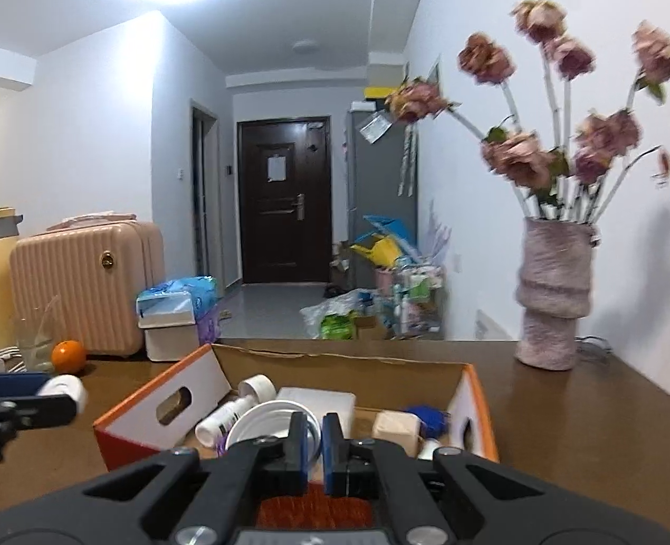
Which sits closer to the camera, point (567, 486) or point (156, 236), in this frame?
Between point (156, 236) and point (567, 486), the nearer to the camera turns out to be point (567, 486).
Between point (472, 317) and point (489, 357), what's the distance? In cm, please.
As the crow flies, point (472, 317) to point (489, 357) is 107.9 cm.
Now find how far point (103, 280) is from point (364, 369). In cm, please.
The actual distance between point (364, 369) and point (103, 280) is close to 45.1 cm.
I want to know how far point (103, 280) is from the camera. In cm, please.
The distance from the camera to point (103, 280) comes out to 57.3 cm.
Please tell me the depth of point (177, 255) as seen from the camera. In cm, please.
The distance from the camera to point (177, 255) is 319.7 cm.
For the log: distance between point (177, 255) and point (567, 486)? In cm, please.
From point (177, 255) to point (567, 486) it is 332.8 cm.
